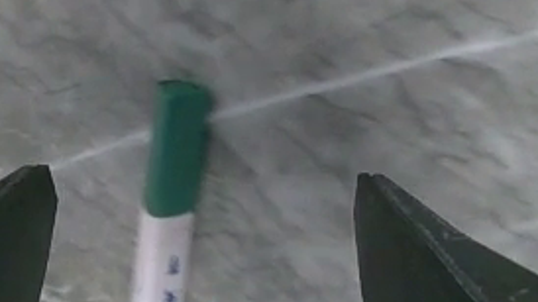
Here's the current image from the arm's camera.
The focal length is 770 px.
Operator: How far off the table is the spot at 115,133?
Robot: around 0.000 metres
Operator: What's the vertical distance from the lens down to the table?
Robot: around 0.166 metres
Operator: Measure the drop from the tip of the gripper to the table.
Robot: around 0.033 metres
